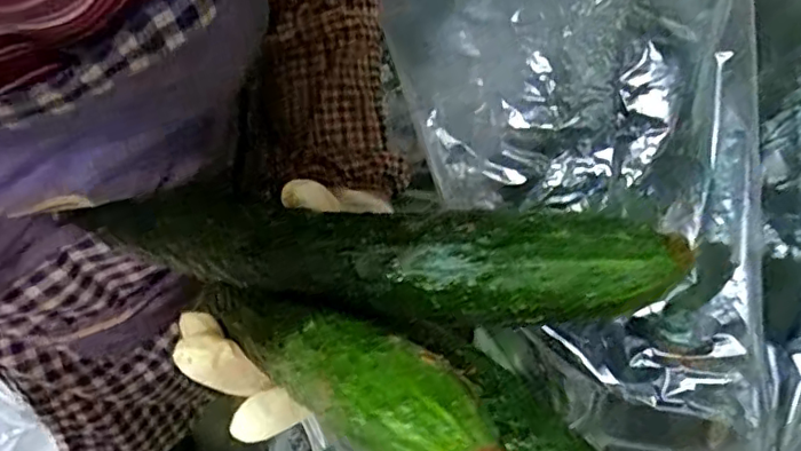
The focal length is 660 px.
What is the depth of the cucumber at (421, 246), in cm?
26.2
